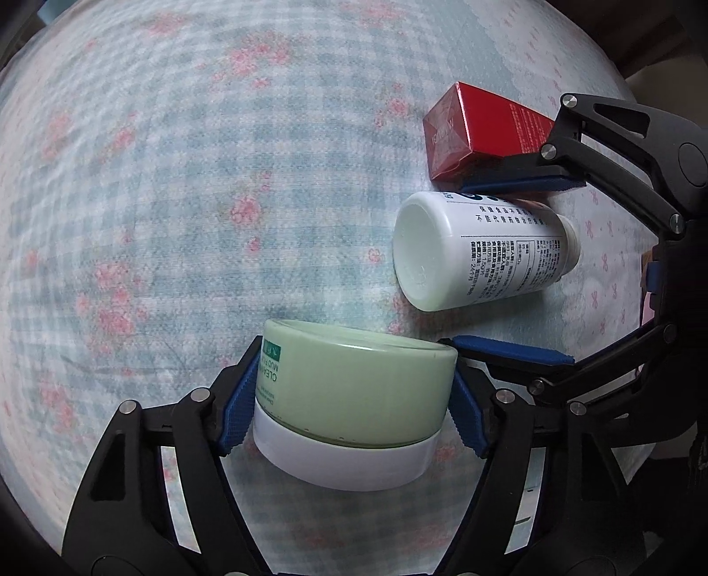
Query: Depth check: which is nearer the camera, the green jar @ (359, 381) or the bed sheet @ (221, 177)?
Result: the green jar
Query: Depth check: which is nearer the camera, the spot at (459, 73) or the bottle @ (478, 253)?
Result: the bottle @ (478, 253)
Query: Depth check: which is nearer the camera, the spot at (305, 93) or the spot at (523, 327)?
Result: the spot at (305, 93)
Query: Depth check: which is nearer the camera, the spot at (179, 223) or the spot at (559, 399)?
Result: the spot at (559, 399)
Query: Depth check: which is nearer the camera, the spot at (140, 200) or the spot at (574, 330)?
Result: the spot at (140, 200)
